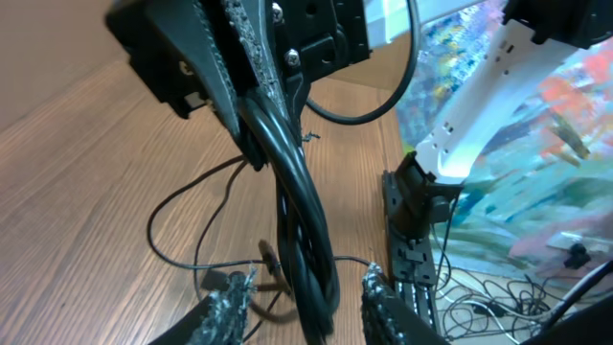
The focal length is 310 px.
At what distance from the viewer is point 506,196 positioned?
3.999ft

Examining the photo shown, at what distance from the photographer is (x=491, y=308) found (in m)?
1.420

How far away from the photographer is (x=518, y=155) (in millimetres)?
1082

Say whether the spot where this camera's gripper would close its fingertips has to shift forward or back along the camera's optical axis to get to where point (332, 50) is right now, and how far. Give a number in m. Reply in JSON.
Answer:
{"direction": "forward", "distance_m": 0.068}

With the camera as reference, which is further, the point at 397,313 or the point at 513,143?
the point at 513,143

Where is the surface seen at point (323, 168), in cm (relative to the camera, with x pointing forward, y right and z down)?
(65.1, 3.3, -1.0)

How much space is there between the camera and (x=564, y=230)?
4.314 feet

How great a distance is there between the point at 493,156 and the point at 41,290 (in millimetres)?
1240

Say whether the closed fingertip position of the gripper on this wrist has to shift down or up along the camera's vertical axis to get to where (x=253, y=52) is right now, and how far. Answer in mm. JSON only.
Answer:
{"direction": "up", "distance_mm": 74}

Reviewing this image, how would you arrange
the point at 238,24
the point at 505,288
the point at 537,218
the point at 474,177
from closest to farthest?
the point at 238,24 → the point at 474,177 → the point at 537,218 → the point at 505,288

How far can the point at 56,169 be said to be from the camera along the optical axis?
54.0cm

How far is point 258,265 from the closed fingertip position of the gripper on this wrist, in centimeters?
39.7

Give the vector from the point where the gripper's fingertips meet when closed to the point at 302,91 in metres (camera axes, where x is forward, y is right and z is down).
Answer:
(0.050, -0.002, -0.072)

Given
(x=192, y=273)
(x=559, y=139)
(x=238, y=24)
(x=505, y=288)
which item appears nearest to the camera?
(x=238, y=24)

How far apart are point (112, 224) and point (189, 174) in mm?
150

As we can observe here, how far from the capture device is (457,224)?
136.1 cm

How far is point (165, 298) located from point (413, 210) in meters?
0.366

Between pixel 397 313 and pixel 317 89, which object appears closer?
pixel 397 313

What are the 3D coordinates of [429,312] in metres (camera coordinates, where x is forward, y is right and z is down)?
(0.446, 0.176, 0.201)

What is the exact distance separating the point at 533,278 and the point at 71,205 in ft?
6.124

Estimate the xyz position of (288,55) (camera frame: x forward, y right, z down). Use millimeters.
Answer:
(142, -9, -54)

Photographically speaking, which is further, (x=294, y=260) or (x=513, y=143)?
(x=513, y=143)

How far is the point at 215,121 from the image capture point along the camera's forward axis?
0.707 meters

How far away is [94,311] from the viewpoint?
1.277 feet

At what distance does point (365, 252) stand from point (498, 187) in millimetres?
928

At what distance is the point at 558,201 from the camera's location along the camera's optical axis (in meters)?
1.211

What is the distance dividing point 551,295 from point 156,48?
1880 mm
